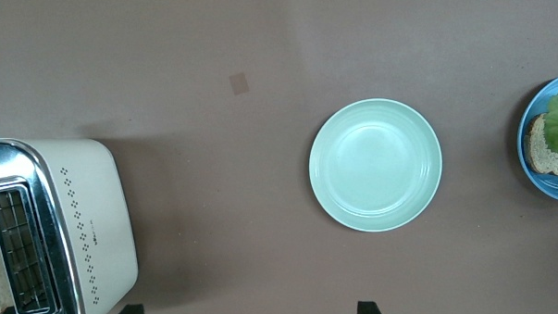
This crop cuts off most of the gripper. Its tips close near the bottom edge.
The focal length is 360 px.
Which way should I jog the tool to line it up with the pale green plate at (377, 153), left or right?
Right.
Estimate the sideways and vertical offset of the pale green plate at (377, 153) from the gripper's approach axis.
16.4 centimeters right / 6.2 centimeters up.
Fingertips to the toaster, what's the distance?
Roughly 31.8 centimeters.
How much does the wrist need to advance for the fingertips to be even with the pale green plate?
Roughly 38.9 centimeters.
